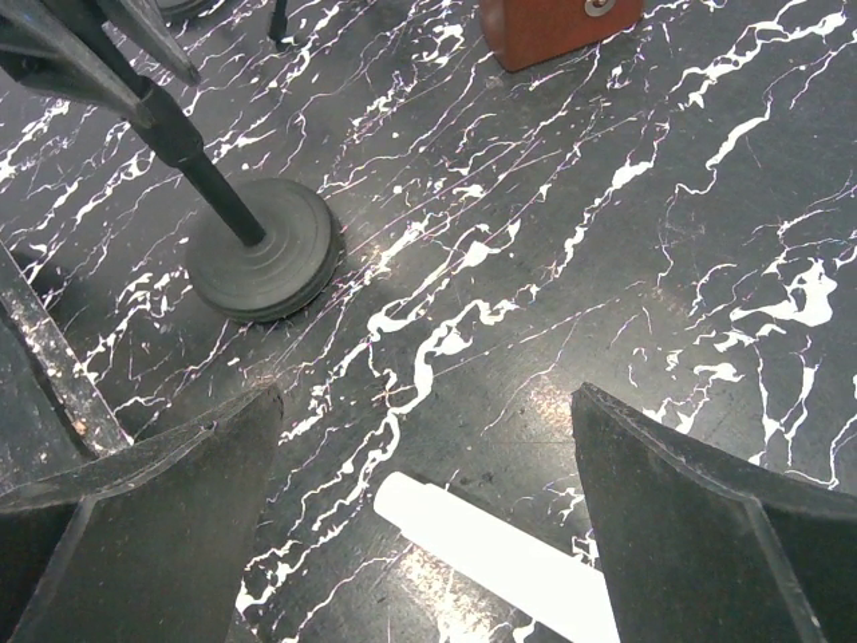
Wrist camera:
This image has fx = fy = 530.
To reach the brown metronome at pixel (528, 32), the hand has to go right.
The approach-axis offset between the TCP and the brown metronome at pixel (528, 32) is 30.4 cm.
